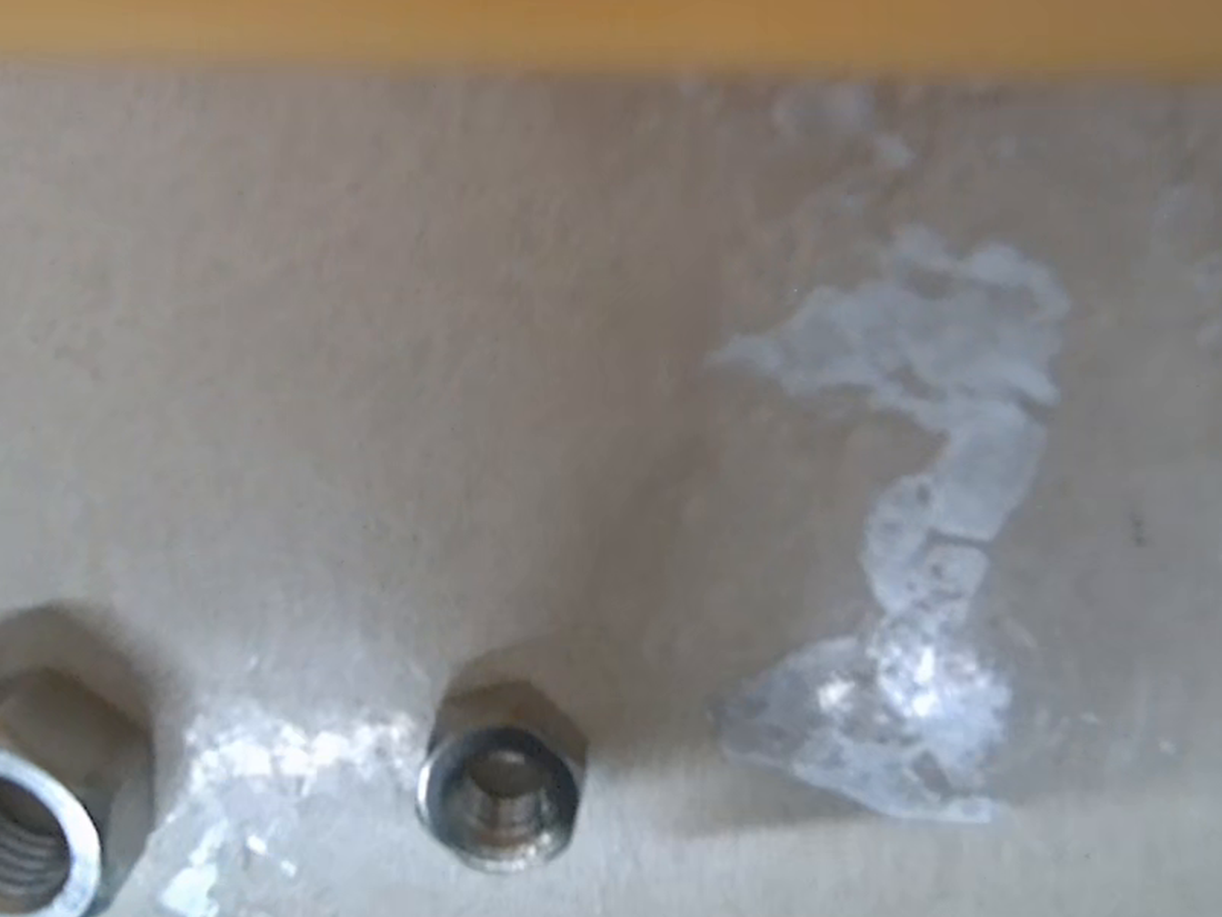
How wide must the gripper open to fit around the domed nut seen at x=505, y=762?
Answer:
About 17 mm
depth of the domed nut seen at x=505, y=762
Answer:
About 113 mm
